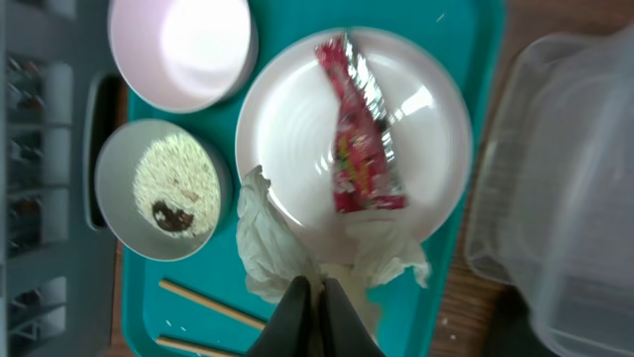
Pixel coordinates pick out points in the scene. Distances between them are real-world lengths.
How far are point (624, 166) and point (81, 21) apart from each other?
0.396m

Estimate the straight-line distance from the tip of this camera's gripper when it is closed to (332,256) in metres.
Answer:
0.181

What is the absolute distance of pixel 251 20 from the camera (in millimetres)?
228

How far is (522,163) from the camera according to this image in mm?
243

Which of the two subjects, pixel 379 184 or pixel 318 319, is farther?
pixel 379 184

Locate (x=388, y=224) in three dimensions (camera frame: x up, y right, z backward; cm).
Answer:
(-3.8, 6.0, -25.9)

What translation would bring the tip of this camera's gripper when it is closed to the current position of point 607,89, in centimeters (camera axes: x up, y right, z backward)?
(7.7, 14.2, -6.0)

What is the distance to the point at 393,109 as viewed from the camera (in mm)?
257

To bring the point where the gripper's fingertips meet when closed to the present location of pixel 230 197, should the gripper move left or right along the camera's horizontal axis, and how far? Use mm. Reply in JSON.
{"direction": "left", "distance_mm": 74}

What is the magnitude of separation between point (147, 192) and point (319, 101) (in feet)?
0.594

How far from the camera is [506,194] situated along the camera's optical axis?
251 mm

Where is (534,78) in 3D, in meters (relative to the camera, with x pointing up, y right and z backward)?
(0.071, 0.160, -0.232)

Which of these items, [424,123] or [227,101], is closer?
[424,123]

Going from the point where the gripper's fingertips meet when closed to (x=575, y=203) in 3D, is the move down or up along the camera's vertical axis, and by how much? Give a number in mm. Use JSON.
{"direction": "up", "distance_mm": 22}

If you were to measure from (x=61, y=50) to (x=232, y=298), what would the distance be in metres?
0.259

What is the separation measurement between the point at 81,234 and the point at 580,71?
433 mm

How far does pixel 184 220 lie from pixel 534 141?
297mm

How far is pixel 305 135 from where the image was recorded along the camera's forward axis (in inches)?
10.83

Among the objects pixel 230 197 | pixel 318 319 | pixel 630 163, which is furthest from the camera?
pixel 230 197

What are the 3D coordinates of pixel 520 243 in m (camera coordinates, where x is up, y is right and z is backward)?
(-0.052, 0.162, -0.250)

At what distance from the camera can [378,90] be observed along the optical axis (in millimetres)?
249

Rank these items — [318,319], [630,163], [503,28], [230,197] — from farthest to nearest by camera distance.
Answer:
1. [230,197]
2. [503,28]
3. [630,163]
4. [318,319]

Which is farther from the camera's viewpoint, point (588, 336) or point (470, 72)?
point (470, 72)

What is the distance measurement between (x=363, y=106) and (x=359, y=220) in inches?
3.63

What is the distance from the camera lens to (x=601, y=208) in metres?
0.208

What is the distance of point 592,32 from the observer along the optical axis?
226mm

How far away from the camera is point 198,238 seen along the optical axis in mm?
293
